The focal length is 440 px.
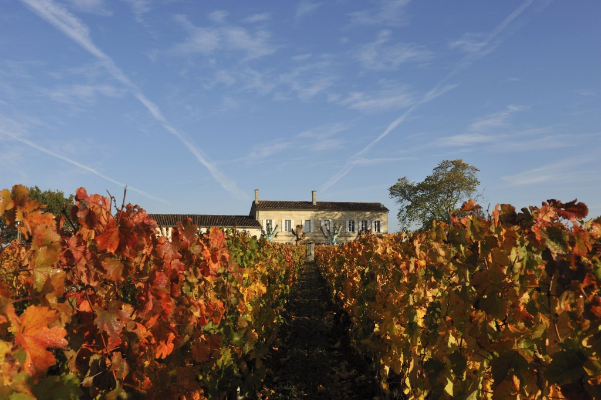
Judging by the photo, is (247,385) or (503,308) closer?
(503,308)

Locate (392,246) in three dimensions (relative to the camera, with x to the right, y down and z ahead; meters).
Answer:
(1.29, 0.65, 6.11)

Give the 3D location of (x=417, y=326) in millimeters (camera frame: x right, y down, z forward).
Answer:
(969, 1044, 3607)

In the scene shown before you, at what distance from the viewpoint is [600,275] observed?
1831mm

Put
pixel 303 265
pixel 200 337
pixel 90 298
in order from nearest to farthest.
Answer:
pixel 90 298
pixel 200 337
pixel 303 265

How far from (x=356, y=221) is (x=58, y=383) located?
50.3 meters

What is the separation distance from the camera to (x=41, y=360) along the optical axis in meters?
1.37

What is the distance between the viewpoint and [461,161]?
43.2 metres

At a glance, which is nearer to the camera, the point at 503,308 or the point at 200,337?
the point at 503,308

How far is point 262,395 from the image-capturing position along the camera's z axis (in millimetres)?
5207

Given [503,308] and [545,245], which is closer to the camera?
[545,245]

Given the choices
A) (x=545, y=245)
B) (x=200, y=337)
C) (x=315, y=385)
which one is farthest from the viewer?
(x=315, y=385)

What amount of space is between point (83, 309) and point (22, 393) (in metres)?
0.81

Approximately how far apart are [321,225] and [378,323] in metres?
45.3

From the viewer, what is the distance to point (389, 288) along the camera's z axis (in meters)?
4.62

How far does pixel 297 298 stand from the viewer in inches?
526

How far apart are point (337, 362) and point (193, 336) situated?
3.83m

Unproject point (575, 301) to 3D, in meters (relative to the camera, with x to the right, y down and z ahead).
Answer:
(1.06, 0.39, 1.68)

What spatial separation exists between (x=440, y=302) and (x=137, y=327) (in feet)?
7.72

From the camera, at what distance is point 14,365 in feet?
4.09

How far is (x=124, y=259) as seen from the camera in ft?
7.30

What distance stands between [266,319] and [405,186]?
138 feet

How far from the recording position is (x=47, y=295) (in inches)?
66.9
